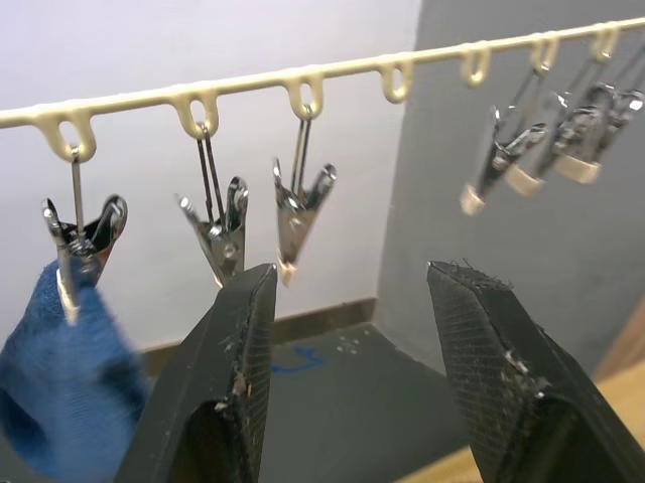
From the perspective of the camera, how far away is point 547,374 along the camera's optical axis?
0.200 feet

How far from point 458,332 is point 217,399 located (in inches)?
2.04

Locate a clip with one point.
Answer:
[299, 208]

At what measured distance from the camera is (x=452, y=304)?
0.089 m

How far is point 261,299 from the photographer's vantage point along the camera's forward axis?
81mm

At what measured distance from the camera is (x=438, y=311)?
9.8 centimetres

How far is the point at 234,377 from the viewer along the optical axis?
0.063 meters

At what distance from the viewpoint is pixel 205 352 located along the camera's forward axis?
0.068 meters

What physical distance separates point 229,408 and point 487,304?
0.164 ft

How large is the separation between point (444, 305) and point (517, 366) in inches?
1.25

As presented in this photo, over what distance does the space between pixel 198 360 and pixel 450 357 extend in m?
0.056

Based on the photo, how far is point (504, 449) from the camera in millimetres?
66

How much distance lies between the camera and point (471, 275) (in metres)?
0.088

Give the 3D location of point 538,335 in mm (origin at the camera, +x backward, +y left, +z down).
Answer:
(-68, -38, 17)

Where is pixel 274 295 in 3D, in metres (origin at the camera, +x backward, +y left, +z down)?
(-0.096, 0.011, 0.014)
